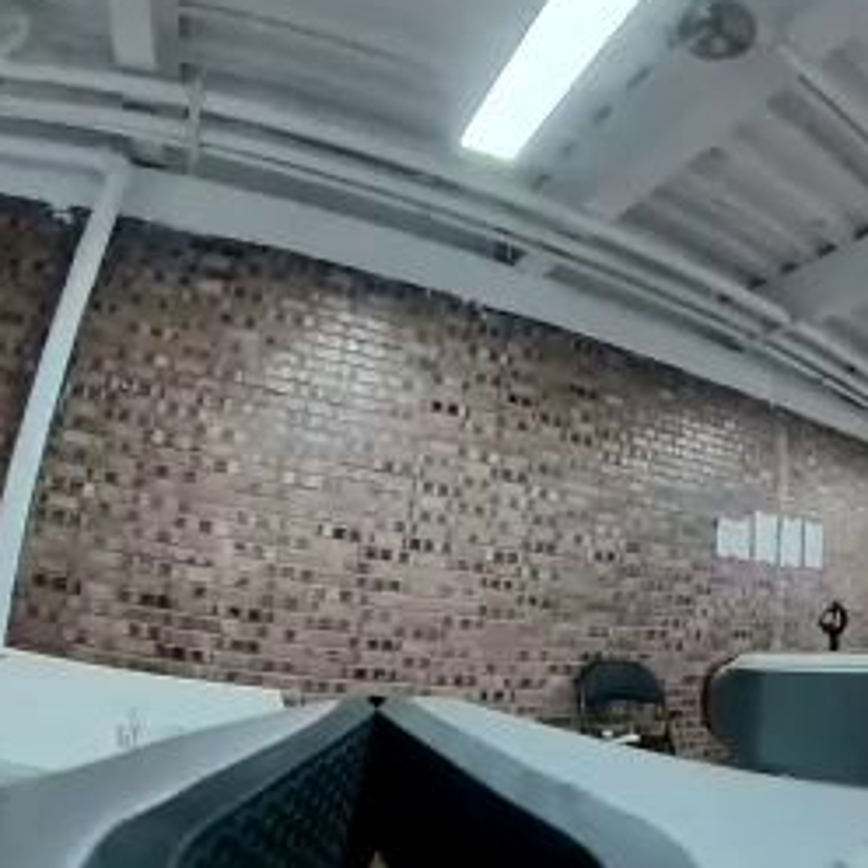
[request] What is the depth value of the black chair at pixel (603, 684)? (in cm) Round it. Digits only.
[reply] 223
